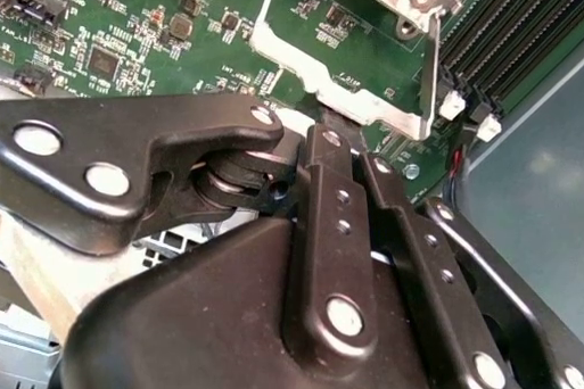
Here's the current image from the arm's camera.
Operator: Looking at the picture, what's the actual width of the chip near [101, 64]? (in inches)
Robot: ~0.4 in.
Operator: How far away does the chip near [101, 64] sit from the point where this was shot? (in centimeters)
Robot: ~17.3 cm.
